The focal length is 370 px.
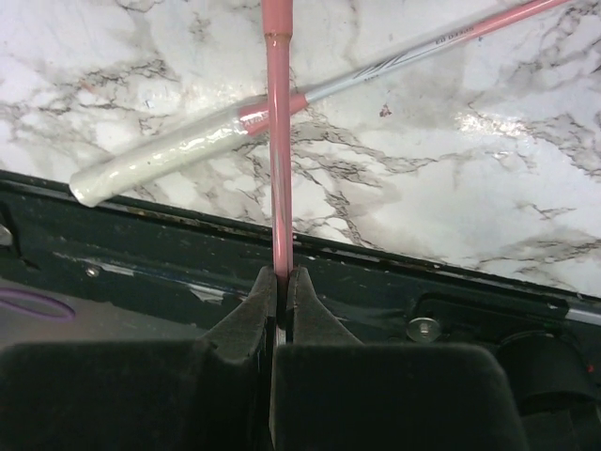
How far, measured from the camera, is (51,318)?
432 mm

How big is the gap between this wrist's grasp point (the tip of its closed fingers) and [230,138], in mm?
135

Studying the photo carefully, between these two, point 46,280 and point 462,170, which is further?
point 46,280

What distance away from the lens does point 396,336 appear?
33.2 cm

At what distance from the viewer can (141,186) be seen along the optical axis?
0.314 meters

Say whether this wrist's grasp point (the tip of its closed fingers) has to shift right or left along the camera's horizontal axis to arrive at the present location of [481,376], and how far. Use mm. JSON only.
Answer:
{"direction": "right", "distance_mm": 22}

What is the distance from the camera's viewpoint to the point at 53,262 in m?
0.391

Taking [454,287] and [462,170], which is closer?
[462,170]

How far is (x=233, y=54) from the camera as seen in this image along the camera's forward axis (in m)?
0.239

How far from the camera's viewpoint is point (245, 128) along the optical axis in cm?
24.2

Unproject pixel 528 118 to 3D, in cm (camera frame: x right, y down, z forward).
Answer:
(13.6, -6.6, 22.1)

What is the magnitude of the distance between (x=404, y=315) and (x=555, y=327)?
0.383 feet

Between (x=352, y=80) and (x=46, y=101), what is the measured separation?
243 millimetres

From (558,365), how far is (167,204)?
328 mm

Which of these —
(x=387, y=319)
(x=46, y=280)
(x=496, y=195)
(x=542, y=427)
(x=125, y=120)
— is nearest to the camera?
(x=542, y=427)

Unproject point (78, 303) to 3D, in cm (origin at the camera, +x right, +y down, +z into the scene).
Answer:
(-25.9, 8.8, 42.1)

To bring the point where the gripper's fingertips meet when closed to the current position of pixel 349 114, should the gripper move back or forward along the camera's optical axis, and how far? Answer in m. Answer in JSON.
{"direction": "forward", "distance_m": 0.094}

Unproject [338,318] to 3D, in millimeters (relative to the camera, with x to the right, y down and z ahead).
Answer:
(33, 83, 340)

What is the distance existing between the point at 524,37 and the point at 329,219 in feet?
0.549

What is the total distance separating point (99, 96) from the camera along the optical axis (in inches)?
10.91

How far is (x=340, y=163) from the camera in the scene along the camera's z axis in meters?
0.263

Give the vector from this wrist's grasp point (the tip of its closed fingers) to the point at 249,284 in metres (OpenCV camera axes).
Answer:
(-0.045, 0.034, 0.199)

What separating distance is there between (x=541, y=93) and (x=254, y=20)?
0.176 meters

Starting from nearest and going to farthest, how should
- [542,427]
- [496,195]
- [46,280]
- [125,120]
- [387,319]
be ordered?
[542,427]
[496,195]
[125,120]
[387,319]
[46,280]

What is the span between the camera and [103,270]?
1.244 feet

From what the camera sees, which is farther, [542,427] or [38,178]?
[38,178]

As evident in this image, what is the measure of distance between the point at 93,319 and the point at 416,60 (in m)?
0.434
